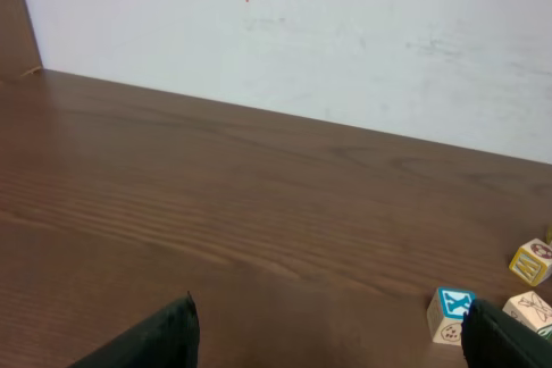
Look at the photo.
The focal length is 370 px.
(1) How far does the whitish block at (525, 307) lie from the point of view of this shot?
Solution: 28.9 centimetres.
(2) State whether the whitish block at (525, 307) appears left or right of the gripper.
Solution: Right.
